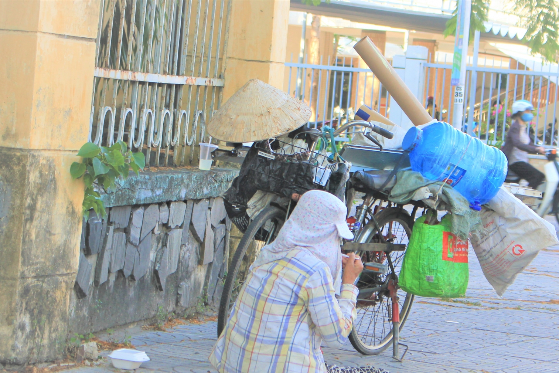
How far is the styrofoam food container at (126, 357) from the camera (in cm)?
883.6
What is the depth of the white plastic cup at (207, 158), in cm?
1196.9
